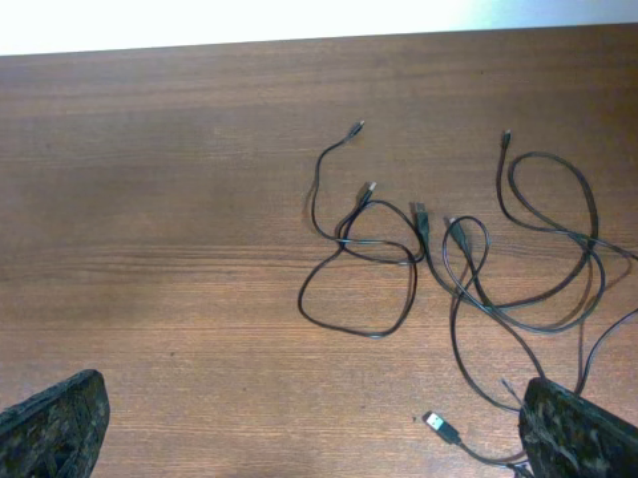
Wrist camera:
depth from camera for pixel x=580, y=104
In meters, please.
0.611 meters
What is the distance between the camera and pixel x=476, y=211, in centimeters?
52.9 centimeters
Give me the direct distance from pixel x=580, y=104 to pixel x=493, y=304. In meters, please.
0.350 meters
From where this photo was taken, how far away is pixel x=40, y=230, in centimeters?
54.4 centimeters
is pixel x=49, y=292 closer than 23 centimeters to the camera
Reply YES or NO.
NO
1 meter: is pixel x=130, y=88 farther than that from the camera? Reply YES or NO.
NO
